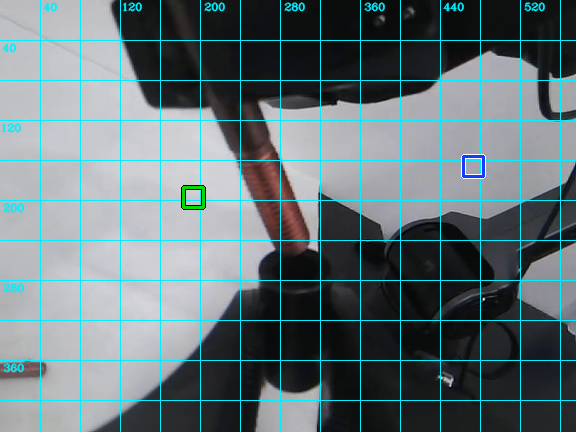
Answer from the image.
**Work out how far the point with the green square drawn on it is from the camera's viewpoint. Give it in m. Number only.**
0.509

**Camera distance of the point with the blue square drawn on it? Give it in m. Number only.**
0.653

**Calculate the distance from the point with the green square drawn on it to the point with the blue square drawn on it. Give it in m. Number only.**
0.409

